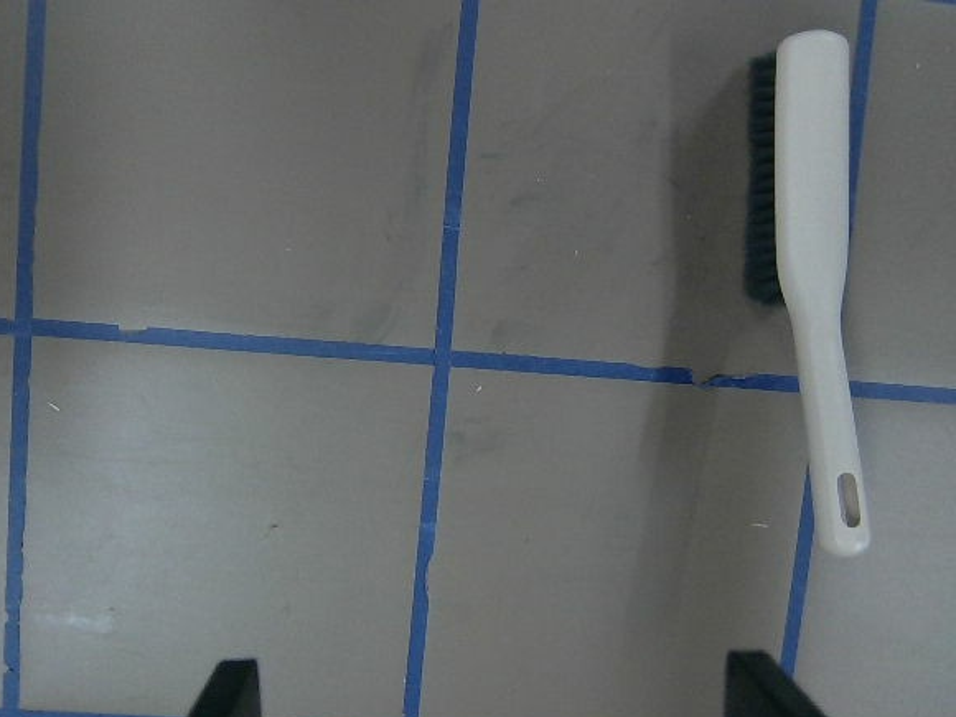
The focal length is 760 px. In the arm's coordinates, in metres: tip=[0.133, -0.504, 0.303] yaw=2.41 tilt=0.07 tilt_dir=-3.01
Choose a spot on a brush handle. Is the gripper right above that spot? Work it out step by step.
Brush handle: at (811, 58)
Going straight down, the gripper lands at: (431, 472)
Gap right in the picture ≈ 0.201 m
Gap up in the picture ≈ 0.224 m
Picture right, in the arm's axes = (cos(yaw), sin(yaw)) = (cos(2.41), sin(2.41)) = (-0.744, 0.668)
Picture up, in the arm's axes = (-sin(yaw), cos(yaw)) = (-0.668, -0.744)
Move = gap right × picture right + gap up × picture up = 0.201 × (-0.744, 0.668) + 0.224 × (-0.668, -0.744) = (-0.299, -0.032) m
Goal = tip + move = (0.133, -0.504) + (-0.299, -0.032) = (-0.166, -0.536) m
Length of the move = √((-0.299)² + (-0.032)²) = 0.301 m
Lined up (within 0.02 m)? 0.301 ≥ 0.02, so no
